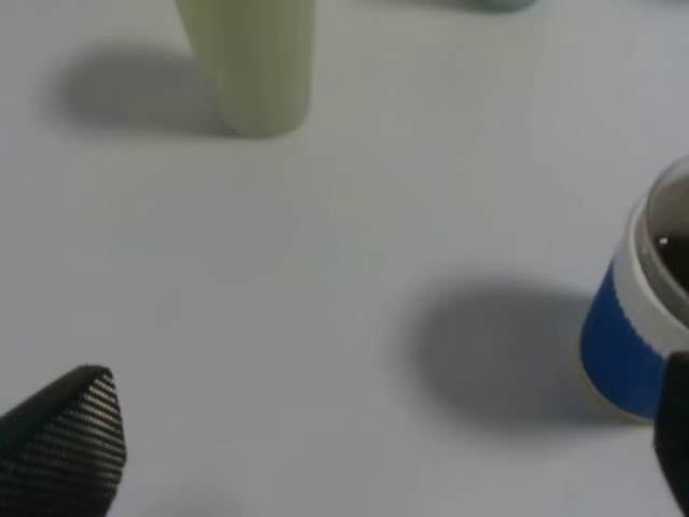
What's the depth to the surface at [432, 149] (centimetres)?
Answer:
I'd say 35.3 cm.
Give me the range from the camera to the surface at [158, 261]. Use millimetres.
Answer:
The depth is 308 mm.
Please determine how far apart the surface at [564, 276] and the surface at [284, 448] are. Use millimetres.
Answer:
151 mm or so.
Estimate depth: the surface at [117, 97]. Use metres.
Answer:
Around 0.376 m.
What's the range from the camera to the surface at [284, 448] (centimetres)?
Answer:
It's roughly 25.3 cm from the lens.
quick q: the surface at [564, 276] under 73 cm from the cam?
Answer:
yep
